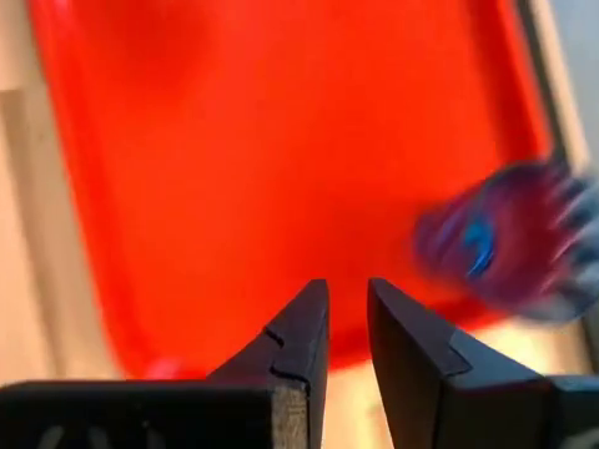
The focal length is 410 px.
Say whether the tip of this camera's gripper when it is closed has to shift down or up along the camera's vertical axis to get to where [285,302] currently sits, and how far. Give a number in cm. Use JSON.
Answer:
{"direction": "down", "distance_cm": 4.1}

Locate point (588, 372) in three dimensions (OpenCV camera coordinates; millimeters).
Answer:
(237, 122, 321)

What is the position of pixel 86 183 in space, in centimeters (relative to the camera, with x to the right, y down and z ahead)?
(-15.0, -2.9, 29.0)

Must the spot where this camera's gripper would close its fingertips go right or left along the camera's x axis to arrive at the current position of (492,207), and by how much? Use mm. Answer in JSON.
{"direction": "right", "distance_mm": 96}

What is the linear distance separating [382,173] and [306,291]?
0.24m

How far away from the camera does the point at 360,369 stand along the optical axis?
311 millimetres

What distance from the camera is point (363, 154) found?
12.62 inches

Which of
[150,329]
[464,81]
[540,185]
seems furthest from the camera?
[464,81]

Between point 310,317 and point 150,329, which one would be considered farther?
point 150,329

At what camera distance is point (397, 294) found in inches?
3.64

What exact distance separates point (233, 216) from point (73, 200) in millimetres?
120

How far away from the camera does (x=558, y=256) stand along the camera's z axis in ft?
0.71

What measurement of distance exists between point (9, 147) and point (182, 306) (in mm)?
175

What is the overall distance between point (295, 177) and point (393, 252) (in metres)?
0.10

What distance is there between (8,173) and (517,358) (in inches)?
16.47

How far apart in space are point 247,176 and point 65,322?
0.17m

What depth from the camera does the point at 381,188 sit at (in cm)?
32.0

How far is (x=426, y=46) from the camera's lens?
329mm

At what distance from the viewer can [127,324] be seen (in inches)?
11.41

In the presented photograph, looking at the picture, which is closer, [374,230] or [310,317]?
[310,317]

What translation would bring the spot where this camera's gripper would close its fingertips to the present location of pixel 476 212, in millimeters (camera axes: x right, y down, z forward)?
(87, -26, 120)

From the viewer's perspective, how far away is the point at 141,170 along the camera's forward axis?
308 millimetres

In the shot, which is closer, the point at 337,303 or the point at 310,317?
the point at 310,317

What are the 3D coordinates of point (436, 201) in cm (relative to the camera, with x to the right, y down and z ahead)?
(11.0, -1.9, 32.2)

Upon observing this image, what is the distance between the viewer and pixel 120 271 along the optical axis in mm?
295

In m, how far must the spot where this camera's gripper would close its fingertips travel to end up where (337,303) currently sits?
0.21

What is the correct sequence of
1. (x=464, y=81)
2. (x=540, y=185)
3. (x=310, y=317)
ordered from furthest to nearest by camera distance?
1. (x=464, y=81)
2. (x=540, y=185)
3. (x=310, y=317)
